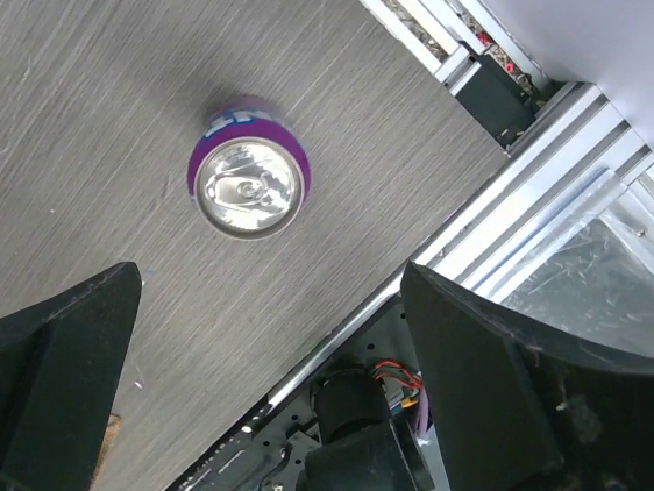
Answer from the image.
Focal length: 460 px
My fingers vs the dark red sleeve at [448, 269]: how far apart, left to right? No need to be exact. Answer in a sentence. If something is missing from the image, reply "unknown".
unknown
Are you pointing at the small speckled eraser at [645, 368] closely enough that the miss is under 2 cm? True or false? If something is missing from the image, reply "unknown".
unknown
